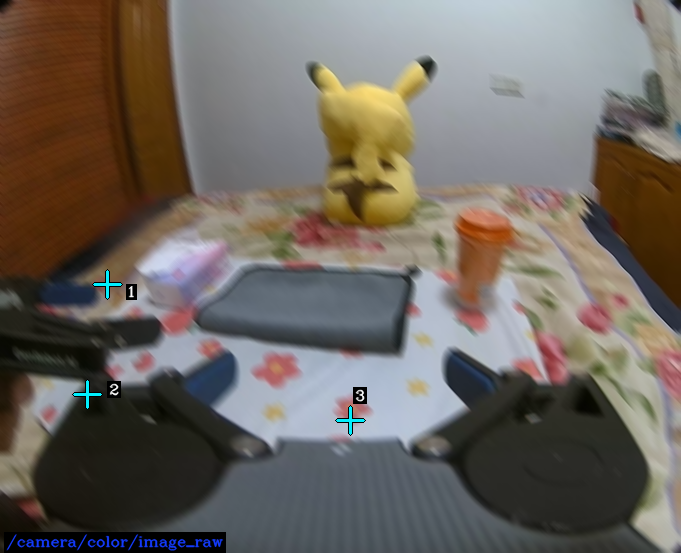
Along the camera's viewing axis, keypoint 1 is 0.58 meters out.
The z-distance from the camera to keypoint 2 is 0.06 meters.
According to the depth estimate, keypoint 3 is 0.30 meters from the camera.
